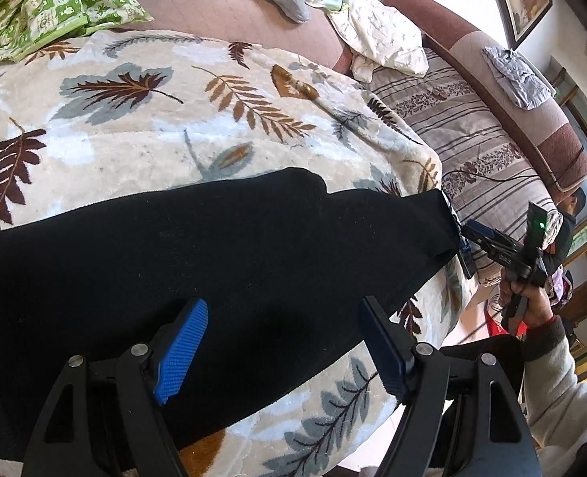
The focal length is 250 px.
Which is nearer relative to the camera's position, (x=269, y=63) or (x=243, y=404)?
(x=243, y=404)

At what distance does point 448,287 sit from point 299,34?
664mm

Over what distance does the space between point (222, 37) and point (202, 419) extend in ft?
2.087

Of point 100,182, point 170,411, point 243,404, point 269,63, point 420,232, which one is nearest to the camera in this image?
point 170,411

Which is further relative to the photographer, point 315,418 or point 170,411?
point 315,418

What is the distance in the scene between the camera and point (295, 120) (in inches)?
12.67

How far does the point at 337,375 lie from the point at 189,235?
143 mm

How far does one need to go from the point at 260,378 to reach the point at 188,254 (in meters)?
0.084

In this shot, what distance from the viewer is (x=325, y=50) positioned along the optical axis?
1.796 feet

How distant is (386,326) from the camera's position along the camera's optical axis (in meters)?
0.089

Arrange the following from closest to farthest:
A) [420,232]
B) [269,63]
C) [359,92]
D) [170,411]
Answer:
1. [170,411]
2. [420,232]
3. [269,63]
4. [359,92]

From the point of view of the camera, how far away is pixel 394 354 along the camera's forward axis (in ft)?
0.243

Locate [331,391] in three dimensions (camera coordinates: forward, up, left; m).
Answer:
(0.151, -0.111, -0.029)

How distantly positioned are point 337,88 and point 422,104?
0.259 m

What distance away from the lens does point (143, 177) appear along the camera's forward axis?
6.12 inches

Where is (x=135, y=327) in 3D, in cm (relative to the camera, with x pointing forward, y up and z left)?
(10.3, -4.7, 8.2)

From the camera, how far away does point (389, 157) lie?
415 millimetres

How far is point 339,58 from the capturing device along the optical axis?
592 millimetres

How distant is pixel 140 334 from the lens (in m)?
0.104

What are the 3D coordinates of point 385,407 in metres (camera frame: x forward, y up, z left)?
(0.175, -0.156, -0.087)

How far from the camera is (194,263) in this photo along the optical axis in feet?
0.443

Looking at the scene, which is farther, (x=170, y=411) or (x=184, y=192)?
(x=184, y=192)

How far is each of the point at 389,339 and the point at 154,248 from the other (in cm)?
12.6
